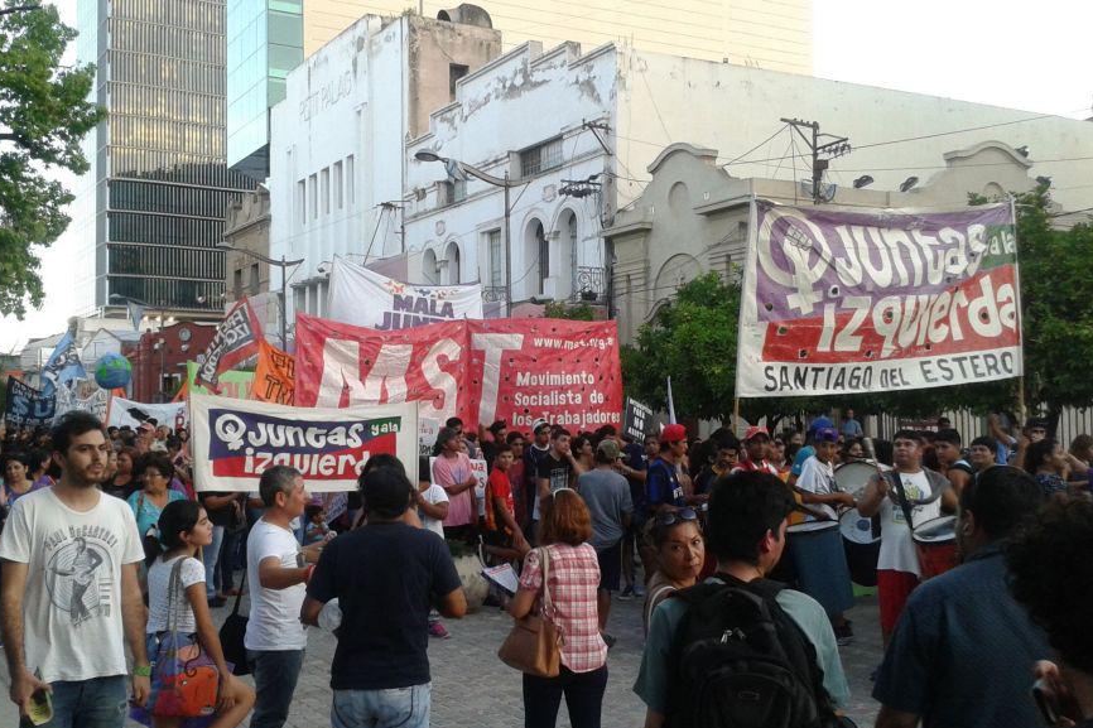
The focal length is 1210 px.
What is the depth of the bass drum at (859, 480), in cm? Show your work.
Edge pixels: (833, 472), (881, 471)
Actual span ≈ 37.0 cm
Span in pixels = √((881 - 833)² + (472 - 471)²) = 48 px
Depth = focal length · actual span / span in pixels = 1210 · 37.0 / 48 = 932.7 cm
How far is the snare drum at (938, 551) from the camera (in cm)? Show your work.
Edge pixels: (934, 518), (934, 576)
Actual span ≈ 35.4 cm
Span in pixels = 576 - 518 = 58 px
Depth = focal length · actual span / span in pixels = 1210 · 35.4 / 58 = 738.5 cm
